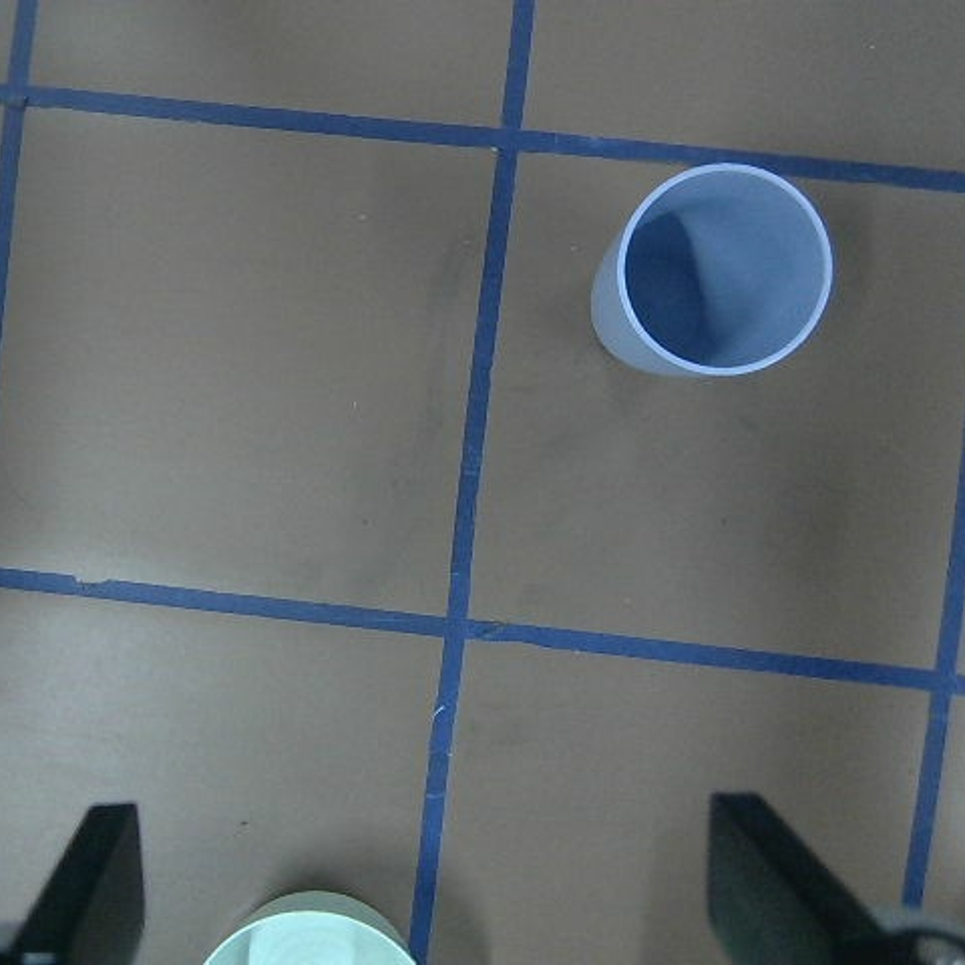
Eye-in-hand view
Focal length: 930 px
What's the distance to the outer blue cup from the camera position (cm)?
around 43.1 cm
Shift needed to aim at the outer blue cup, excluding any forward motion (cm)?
right: 15.6 cm, up: 12.5 cm
